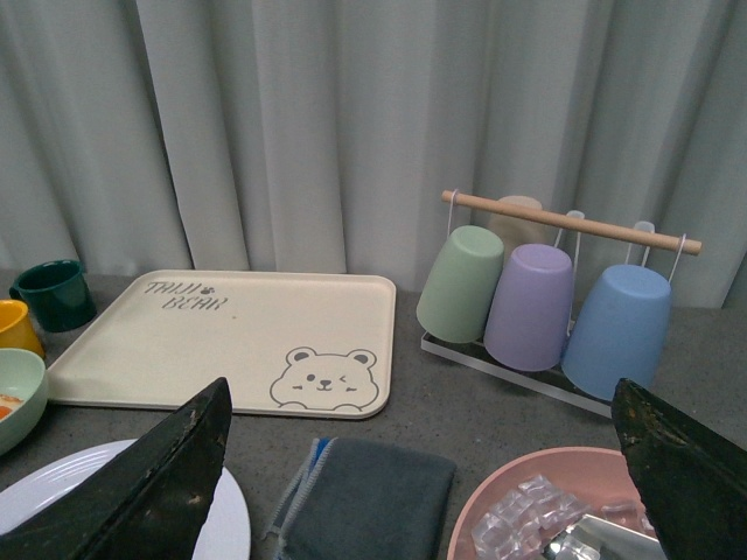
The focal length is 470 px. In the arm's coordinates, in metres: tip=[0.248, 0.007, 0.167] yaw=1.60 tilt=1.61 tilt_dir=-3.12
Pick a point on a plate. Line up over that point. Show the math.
Plate: pixel (224, 539)
Going straight down, the gripper lands: below the image
Gap right in the image ~ -0.128 m
Gap up in the image ~ 0.140 m
Image right, in the arm's axes = (cos(yaw), sin(yaw)) = (cos(1.60), sin(1.60)) = (-0.029, 1.000)
Image up, in the arm's axes = (-sin(yaw), cos(yaw)) = (-1.000, -0.029)
Move = gap right * image right + gap up * image up = -0.128 * (-0.029, 1.000) + 0.140 * (-1.000, -0.029) = (-0.136, -0.132) m
Goal = tip + move = (0.248, 0.007) + (-0.136, -0.132) = (0.112, -0.125) m
Length of the move = sqrt((-0.136)**2 + (-0.132)**2) = 0.190 m
Lined up to begin with (within 0.02 m)? 0.190 >= 0.02, so no
